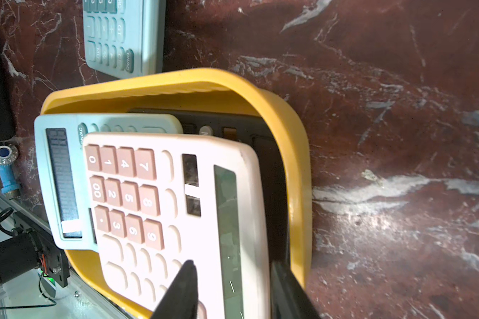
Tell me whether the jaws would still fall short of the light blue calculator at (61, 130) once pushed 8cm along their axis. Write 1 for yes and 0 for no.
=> 1
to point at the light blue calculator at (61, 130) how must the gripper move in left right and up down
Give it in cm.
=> For the TCP to aim directly at the light blue calculator at (61, 130), the required in-plane correction is 15.0cm to the left and 0.1cm up.
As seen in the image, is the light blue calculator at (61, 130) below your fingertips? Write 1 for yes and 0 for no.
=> 0.
